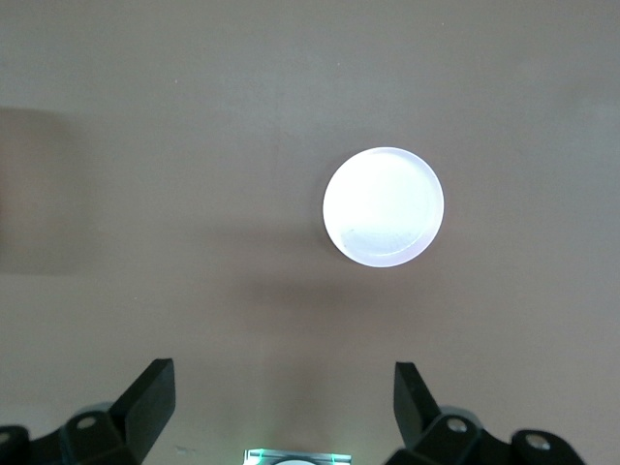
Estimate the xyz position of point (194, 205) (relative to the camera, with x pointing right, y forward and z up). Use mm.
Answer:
(-186, 589, 44)

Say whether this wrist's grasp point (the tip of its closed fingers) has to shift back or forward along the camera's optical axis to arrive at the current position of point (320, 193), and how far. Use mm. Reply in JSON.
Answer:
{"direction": "forward", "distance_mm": 424}

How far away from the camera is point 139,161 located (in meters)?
0.575

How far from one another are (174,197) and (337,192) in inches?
10.03

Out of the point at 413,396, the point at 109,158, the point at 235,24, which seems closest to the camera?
the point at 413,396

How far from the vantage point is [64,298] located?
619mm

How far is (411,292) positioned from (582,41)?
45.2 cm

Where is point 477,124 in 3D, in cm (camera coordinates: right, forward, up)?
(25.1, 56.9, 16.7)

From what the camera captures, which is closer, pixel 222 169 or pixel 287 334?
pixel 222 169

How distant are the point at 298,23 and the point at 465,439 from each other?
0.570 m

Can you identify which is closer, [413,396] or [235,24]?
[413,396]

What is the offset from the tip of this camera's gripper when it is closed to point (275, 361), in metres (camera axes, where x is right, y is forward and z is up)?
(-0.052, 0.481, -0.160)

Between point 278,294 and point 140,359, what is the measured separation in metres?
0.267

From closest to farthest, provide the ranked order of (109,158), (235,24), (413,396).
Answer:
(413,396) < (235,24) < (109,158)

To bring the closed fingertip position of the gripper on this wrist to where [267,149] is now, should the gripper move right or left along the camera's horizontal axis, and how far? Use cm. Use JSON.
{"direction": "left", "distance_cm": 5.7}

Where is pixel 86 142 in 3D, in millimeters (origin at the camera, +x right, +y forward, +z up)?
(-345, 569, 140)

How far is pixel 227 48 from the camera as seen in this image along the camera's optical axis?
54.4cm

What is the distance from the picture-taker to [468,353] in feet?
2.116

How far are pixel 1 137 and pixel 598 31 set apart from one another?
903mm

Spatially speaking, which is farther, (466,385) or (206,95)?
(466,385)

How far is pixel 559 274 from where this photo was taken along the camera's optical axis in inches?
24.32

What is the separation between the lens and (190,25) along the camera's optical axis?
21.16 inches

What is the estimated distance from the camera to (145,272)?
61.1 cm

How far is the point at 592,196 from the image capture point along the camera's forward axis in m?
0.592

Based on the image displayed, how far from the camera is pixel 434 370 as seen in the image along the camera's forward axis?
25.63 inches

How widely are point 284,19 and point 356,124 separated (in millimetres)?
182

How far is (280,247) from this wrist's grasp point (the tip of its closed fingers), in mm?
444
